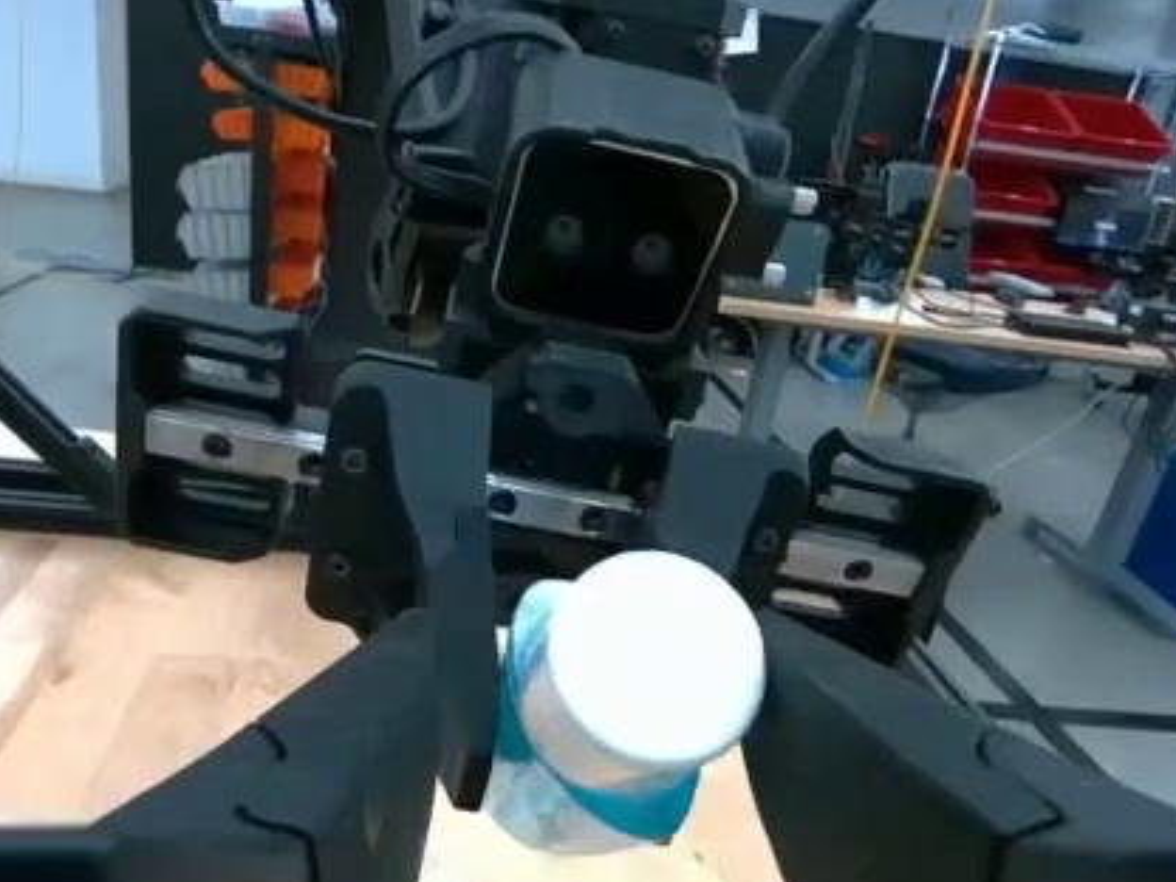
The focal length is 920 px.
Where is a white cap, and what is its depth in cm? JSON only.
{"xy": [651, 677], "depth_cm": 8.8}
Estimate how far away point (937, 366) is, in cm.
294.7
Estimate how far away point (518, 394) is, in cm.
19.8
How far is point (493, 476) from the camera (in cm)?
19.7
